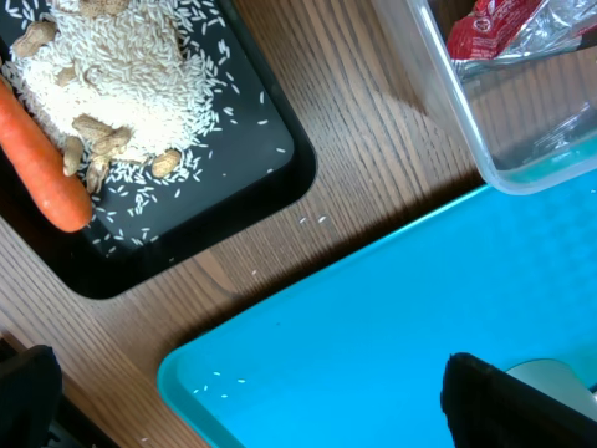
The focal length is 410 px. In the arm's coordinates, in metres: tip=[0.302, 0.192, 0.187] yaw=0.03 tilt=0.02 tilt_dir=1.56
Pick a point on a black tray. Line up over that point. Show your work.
Black tray: pixel (255, 178)
Where the gripper would land: (251, 152)
Error right in the image ≈ 0.002 m
Error up in the image ≈ -0.019 m
Image right, in the arm's axes = (cos(yaw), sin(yaw)) = (cos(0.03), sin(0.03)) = (1.000, 0.030)
Image up, in the arm's axes = (-sin(yaw), cos(yaw)) = (-0.030, 1.000)
Move = error right · image right + error up · image up = 0.002 · (1.000, 0.030) + (-0.019) · (-0.030, 1.000) = (0.003, -0.019) m
New position = tip + move = (0.302, 0.192) + (0.003, -0.019) = (0.305, 0.173) m
Distance to move = √(0.003² + (-0.019)²) = 0.019 m
Lined up already (within 0.02 m)? 0.019 < 0.02, so yes
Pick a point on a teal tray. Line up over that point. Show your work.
Teal tray: pixel (506, 280)
Where the gripper would land: (251, 152)
Error right in the image ≈ 0.199 m
Error up in the image ≈ -0.099 m
Image right, in the arm's axes = (cos(yaw), sin(yaw)) = (cos(0.03), sin(0.03)) = (1.000, 0.030)
Image up, in the arm's axes = (-sin(yaw), cos(yaw)) = (-0.030, 1.000)
Move = error right · image right + error up · image up = 0.199 · (1.000, 0.030) + (-0.099) · (-0.030, 1.000) = (0.202, -0.093) m
New position = tip + move = (0.302, 0.192) + (0.202, -0.093) = (0.504, 0.099) m
Distance to move = √(0.202² + (-0.093)²) = 0.222 m
Lined up already (within 0.02 m)? 0.222 ≥ 0.02, so no
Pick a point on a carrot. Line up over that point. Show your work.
Carrot: pixel (56, 191)
Where the gripper would land: (251, 152)
Error right in the image ≈ -0.124 m
Error up in the image ≈ -0.020 m
Image right, in the arm's axes = (cos(yaw), sin(yaw)) = (cos(0.03), sin(0.03)) = (1.000, 0.030)
Image up, in the arm's axes = (-sin(yaw), cos(yaw)) = (-0.030, 1.000)
Move = error right · image right + error up · image up = -0.124 · (1.000, 0.030) + (-0.020) · (-0.030, 1.000) = (-0.123, -0.024) m
New position = tip + move = (0.302, 0.192) + (-0.123, -0.024) = (0.179, 0.168) m
Distance to move = √((-0.123)² + (-0.024)²) = 0.125 m
Lined up already (within 0.02 m)? 0.125 ≥ 0.02, so no
